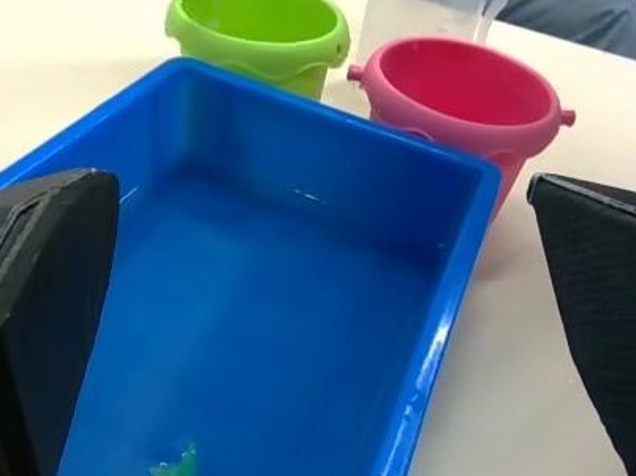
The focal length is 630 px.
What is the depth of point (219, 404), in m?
0.27
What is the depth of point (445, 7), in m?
0.46
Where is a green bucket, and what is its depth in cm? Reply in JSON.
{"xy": [272, 46], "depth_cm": 37.7}
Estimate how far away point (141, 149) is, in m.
0.34
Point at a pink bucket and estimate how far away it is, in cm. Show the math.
Pixel: (456, 94)
Endpoints: (386, 44), (534, 155)
Size in the image = sqrt((534 - 386)**2 + (155 - 44)**2) = 185 px
True size ~ 11.1 cm
Depth = focal length * true size / size in the image = 630 * 11.1 / 185 = 37.8 cm
